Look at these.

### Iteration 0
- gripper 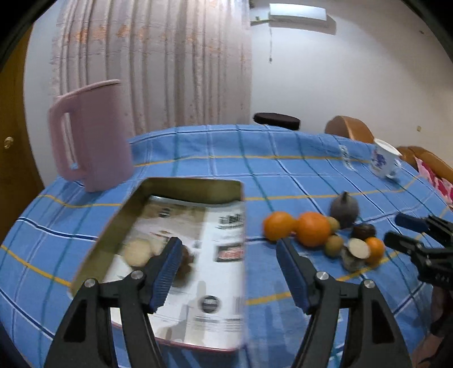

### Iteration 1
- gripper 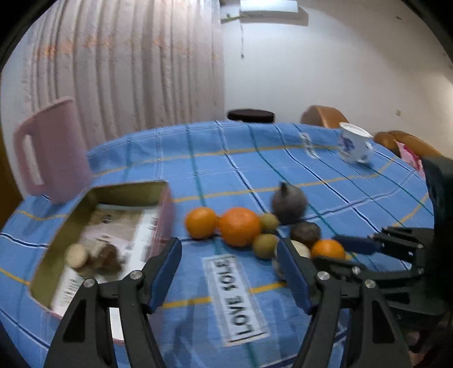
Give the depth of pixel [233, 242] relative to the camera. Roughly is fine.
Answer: 7 in
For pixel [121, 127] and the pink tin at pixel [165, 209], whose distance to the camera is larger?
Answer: pixel [121, 127]
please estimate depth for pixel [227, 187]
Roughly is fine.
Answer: 11 in
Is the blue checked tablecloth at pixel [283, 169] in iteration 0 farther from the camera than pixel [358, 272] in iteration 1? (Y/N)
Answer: Y
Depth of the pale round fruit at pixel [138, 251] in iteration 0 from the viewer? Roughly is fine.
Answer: 6 in
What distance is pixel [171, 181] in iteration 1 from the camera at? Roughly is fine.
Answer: 12 in
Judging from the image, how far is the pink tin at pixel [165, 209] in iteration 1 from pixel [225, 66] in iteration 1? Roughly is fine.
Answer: 105 in
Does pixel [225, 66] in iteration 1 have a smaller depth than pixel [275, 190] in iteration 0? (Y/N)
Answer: N
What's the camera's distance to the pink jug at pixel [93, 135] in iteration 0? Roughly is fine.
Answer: 9 in
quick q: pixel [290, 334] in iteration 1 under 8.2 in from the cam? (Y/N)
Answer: Y
